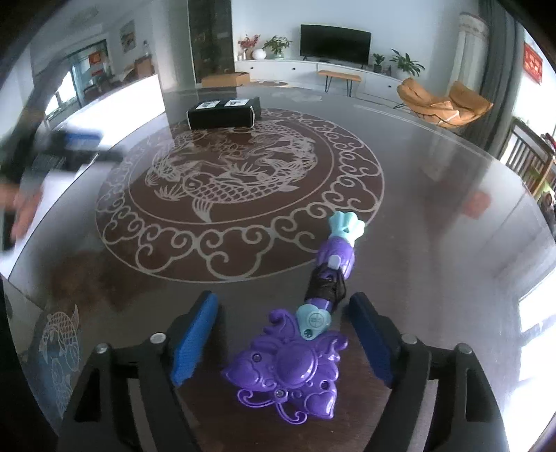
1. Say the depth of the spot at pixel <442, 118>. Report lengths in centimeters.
Approx. 100.9 cm
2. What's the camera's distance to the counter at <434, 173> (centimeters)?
Approx. 20.4 cm
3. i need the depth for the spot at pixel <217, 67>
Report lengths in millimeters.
Approx. 2232 mm
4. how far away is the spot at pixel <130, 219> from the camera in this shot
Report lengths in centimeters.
Approx. 15.7 cm
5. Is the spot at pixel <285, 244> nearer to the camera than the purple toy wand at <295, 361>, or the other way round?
The purple toy wand at <295, 361>
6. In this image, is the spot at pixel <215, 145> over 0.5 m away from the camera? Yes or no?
No
